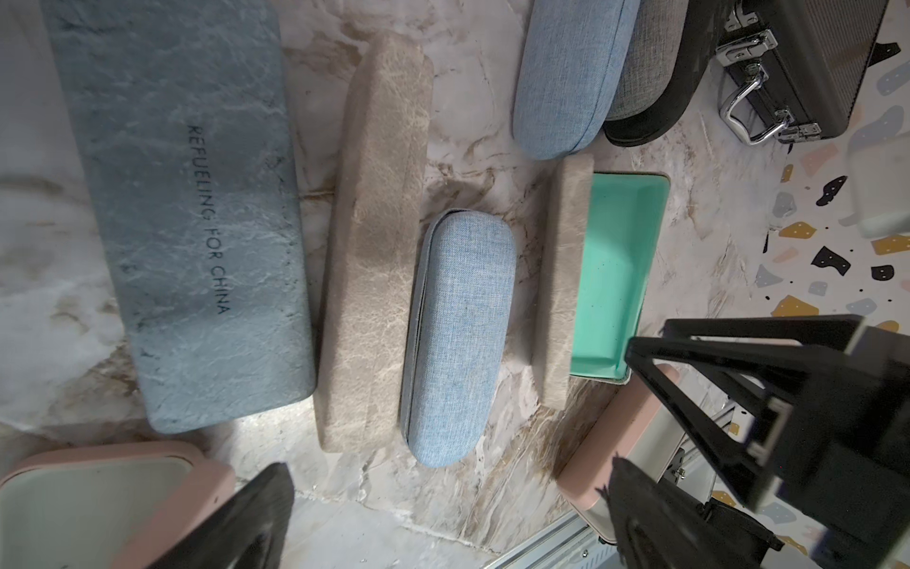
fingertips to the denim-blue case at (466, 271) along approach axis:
11.0 centimetres
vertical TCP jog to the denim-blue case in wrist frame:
1.5 centimetres up
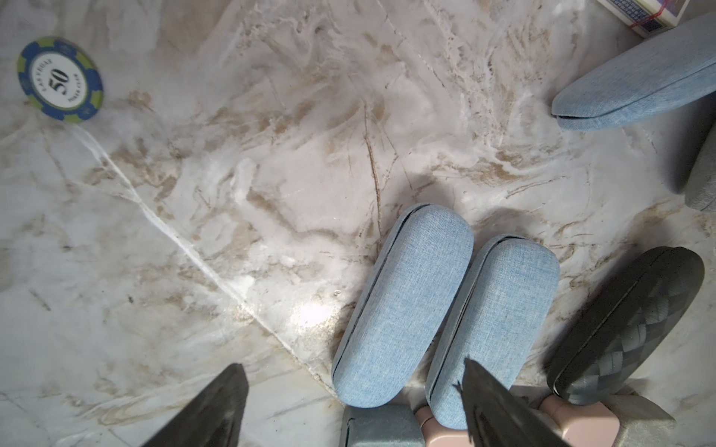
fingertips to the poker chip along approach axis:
10.2 centimetres
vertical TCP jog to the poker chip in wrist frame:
9.8 centimetres up
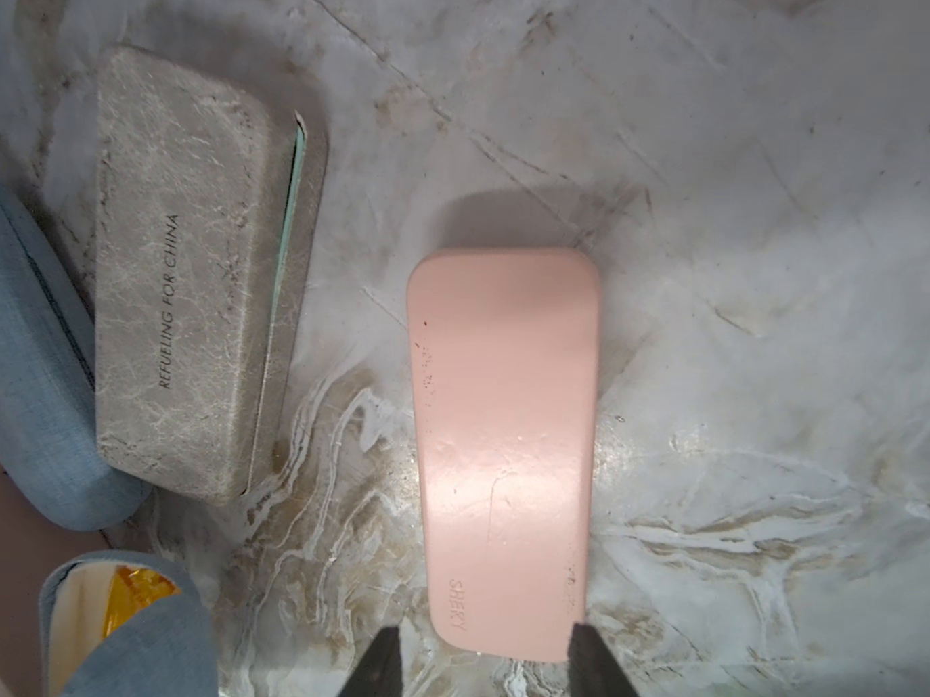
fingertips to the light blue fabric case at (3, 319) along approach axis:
11.8 centimetres
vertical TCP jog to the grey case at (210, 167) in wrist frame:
8.2 centimetres up
